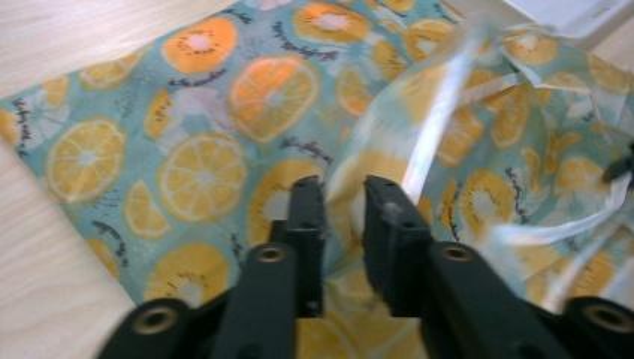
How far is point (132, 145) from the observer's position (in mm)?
178

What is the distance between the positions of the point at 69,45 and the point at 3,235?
0.156 m

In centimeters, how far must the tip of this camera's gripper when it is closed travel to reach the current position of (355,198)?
1.8

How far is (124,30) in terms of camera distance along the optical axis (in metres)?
0.268

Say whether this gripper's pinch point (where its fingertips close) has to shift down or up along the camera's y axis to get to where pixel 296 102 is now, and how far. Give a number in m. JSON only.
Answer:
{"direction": "up", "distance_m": 0.049}

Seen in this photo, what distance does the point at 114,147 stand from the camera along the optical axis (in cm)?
17.9

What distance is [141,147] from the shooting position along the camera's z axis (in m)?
0.177

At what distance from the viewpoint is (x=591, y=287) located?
178 millimetres

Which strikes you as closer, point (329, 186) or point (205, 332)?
point (205, 332)

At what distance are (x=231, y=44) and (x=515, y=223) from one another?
0.199 m

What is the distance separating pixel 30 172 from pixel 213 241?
0.132 m

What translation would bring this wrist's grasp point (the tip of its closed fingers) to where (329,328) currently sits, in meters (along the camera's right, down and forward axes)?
(-0.005, 0.051, 0.013)

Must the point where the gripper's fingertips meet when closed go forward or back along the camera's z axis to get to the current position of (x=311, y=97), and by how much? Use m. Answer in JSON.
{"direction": "forward", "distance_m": 0.060}

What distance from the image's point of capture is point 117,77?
7.45 inches

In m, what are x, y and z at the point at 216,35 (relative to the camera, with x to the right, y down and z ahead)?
(-0.061, -0.087, 0.194)

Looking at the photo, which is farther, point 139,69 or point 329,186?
point 139,69

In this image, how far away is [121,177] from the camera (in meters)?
0.173

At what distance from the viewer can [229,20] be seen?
199 mm

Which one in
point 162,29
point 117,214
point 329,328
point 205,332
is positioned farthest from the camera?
point 162,29

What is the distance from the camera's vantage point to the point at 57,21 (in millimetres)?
263

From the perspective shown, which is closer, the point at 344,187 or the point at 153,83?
the point at 344,187

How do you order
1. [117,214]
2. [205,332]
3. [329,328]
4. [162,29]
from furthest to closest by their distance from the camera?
[162,29], [117,214], [329,328], [205,332]

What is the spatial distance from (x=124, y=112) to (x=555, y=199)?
0.265 metres

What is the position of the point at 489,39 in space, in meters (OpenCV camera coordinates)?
(0.107, -0.087, 0.200)

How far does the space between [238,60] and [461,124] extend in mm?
131

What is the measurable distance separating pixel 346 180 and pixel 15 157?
20.9 cm

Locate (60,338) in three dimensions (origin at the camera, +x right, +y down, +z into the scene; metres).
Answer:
(-0.129, 0.080, 0.161)
